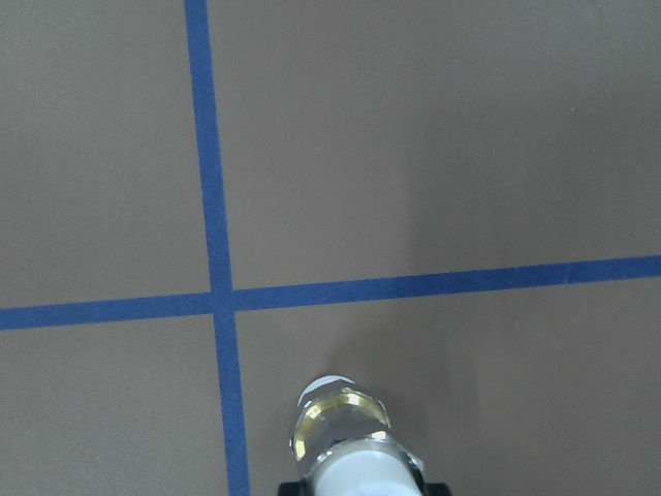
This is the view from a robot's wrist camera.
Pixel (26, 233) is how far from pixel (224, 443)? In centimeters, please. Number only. 13.4
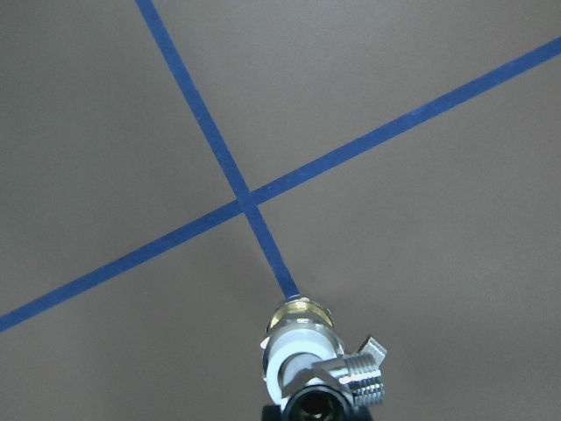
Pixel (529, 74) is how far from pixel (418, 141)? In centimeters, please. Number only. 8.2
